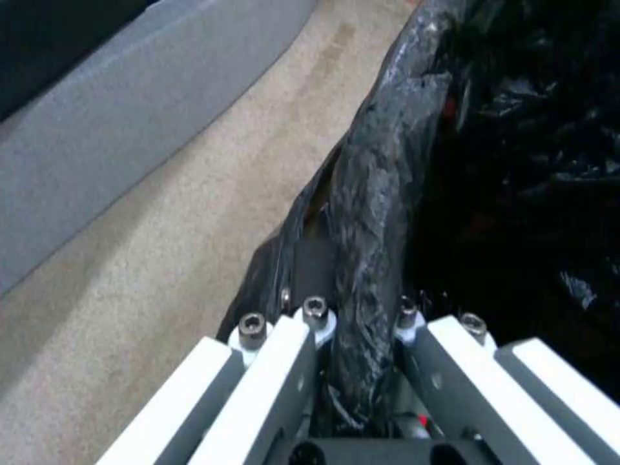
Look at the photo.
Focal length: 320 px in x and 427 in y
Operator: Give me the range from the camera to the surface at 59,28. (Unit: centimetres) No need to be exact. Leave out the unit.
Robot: 35
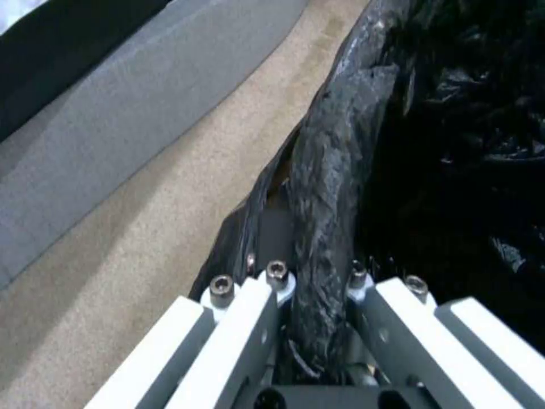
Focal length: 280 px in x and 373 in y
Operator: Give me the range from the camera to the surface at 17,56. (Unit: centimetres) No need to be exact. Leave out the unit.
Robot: 29
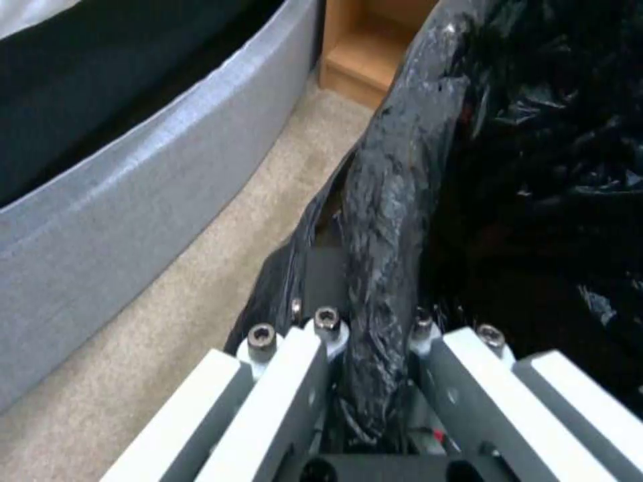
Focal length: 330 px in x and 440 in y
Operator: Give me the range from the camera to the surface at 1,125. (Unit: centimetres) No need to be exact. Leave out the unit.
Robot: 32
